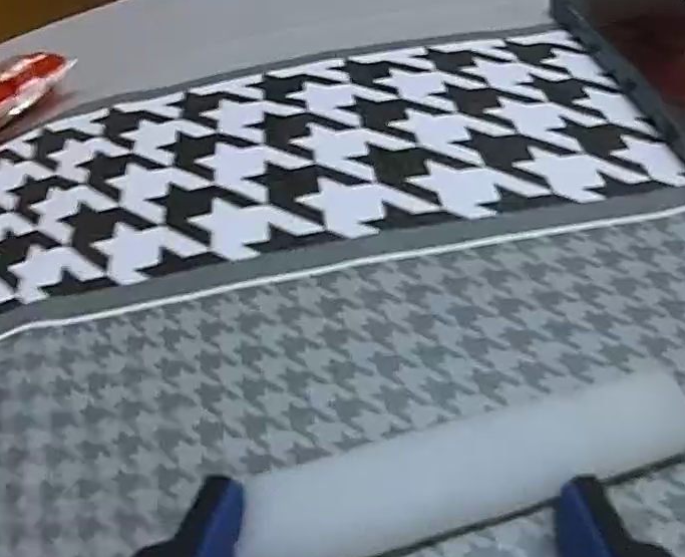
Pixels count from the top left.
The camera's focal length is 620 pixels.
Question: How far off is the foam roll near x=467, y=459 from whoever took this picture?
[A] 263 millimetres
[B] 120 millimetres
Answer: B

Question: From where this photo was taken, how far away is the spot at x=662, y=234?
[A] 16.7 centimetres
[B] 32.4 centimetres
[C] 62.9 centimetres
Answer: A

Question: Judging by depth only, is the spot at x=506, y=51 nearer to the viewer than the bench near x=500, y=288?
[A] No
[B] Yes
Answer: A

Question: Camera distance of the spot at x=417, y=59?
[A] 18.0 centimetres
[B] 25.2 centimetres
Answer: B

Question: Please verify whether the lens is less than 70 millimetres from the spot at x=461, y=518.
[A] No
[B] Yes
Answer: A

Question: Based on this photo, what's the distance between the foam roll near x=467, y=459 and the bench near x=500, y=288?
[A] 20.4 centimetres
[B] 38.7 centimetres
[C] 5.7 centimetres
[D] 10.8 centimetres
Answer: C

